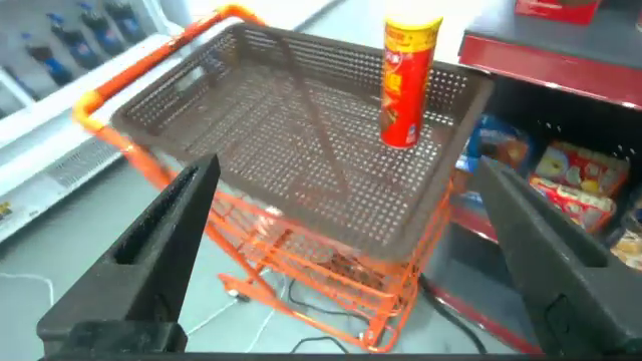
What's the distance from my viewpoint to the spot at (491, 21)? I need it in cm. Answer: Approximately 50.5 cm.
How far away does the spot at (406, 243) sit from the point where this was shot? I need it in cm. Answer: That's 37.1 cm.
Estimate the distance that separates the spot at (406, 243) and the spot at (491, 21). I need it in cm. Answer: I'd say 38.1 cm.
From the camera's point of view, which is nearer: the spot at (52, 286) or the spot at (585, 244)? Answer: The spot at (585, 244) is closer to the camera.
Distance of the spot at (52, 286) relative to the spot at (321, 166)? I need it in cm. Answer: About 158.8 cm, straight-line.
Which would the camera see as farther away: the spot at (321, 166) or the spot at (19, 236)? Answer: The spot at (19, 236), I'd say.
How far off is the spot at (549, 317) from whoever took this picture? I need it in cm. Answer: Estimated at 8.3 cm.
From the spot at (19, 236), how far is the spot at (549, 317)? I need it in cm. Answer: It's about 223.3 cm.
